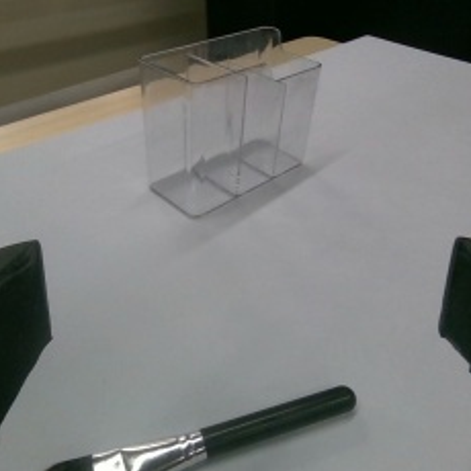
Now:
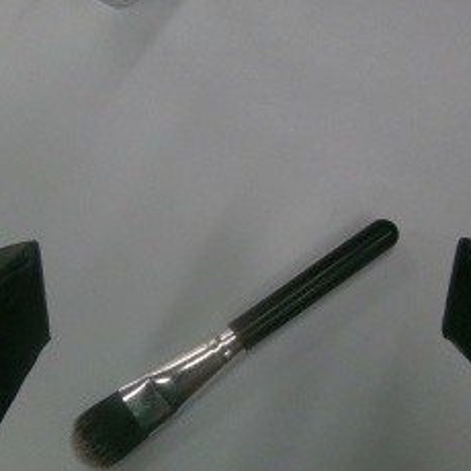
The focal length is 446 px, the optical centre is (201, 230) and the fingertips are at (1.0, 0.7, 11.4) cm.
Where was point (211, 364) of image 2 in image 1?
[175, 458]
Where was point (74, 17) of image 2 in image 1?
[160, 218]
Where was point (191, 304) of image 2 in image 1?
[175, 405]
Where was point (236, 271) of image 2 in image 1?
[218, 396]
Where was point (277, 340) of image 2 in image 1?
[239, 458]
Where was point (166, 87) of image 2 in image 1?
[207, 267]
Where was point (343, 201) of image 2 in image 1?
[316, 368]
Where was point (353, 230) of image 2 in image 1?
[320, 391]
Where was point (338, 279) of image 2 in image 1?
[300, 419]
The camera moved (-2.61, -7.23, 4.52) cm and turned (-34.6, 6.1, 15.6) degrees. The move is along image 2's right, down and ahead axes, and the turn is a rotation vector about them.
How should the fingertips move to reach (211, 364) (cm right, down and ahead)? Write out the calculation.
In image 1: (175, 458)
Lens distortion: small
Without the rotation = (175, 458) rotated by (34.6, -6.1, -15.6) degrees = (153, 179)
Parallax in y = 179 - 364 = -185 px
Pixels from centre = 179 - 230 = -51 px
Depth = (focal length * move down - pixels from centre * move ahead) / parallax = (446 * (-7.23) - (-51) * 4.52) / (-185) = (-3224.58 - (-230.52)) / (-185) = -2994.06 / (-185) = 16.2 cm
Right of the camera = (x - centre x) * depth / focal length = (211 - 201) * 16.2 / 446 = 0.4 cm
Down from the camera = (y - centre y) * depth / focal length = (364 - 230) * 16.2 / 446 = 4.9 cm
From the fingertips = (right, down, depth) - fingertips = (0.4, 4.9, 16.2) - (1.0, 0.7, 11.4) = (-0.6, 4.2, 4.8) cm
If I closed now, would that point be between the fingertips? no
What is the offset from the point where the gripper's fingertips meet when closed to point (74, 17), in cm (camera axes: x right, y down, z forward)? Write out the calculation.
In image 1: (160, 218)
Lens distortion: small
Without the rotation = (160, 218) rotated by (34.6, -6.1, -15.6) degrees = (50, -71)
Parallax in y = -71 - 17 = -88 px
Pixels from centre = -71 - 230 = -301 px
Depth = (focal length * move down - pixels from centre * move ahead) / parallax = (446 * (-7.23) - (-301) * 4.52) / (-88) = (-3224.58 - (-1360.52)) / (-88) = -1864.06 / (-88) = 21.2 cm
Right of the camera = (x - centre x) * depth / focal length = (74 - 201) * 21.2 / 446 = -6.0 cm
Down from the camera = (y - centre y) * depth / focal length = (17 - 230) * 21.2 / 446 = -10.1 cm
From the fingertips = (right, down, depth) - fingertips = (-6.0, -10.1, 21.2) - (1.0, 0.7, 11.4) = (-7.0, -10.8, 9.8) cm
If I closed now, would that point be between the fingertips? no
